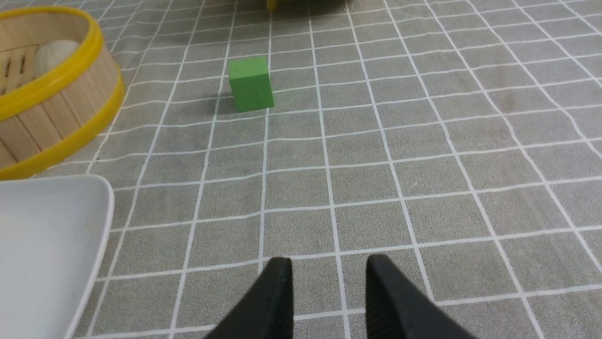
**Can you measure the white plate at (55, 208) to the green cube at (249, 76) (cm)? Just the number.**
18.6

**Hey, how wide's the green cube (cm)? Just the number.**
3.5

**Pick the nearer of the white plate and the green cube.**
white plate

